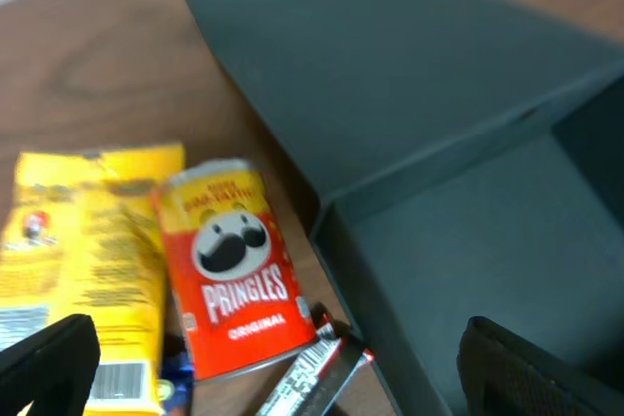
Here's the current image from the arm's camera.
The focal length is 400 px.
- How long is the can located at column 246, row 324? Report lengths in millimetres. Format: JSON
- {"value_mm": 103}
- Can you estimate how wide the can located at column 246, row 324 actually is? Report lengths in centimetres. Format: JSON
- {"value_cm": 6.0}
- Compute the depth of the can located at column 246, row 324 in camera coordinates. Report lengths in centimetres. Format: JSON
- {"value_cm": 18.3}
